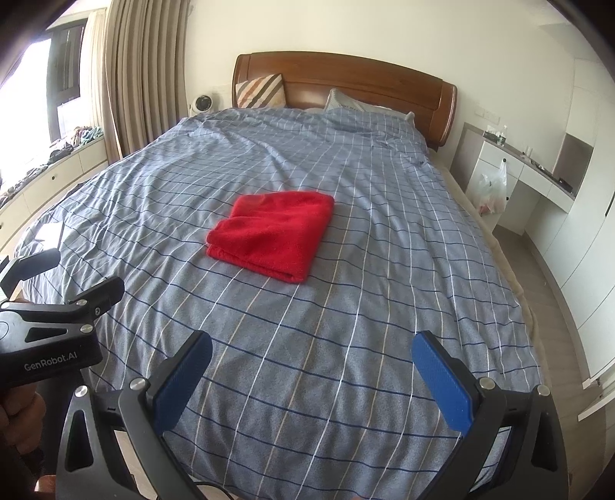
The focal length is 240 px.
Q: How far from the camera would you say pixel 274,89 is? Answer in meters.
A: 1.471 m
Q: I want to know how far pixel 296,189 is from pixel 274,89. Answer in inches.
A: 58.8 in
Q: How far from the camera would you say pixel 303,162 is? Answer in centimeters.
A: 76.8 cm
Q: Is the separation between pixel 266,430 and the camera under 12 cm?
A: no
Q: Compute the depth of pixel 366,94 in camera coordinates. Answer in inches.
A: 55.3 in
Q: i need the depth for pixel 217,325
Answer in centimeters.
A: 29.6 cm
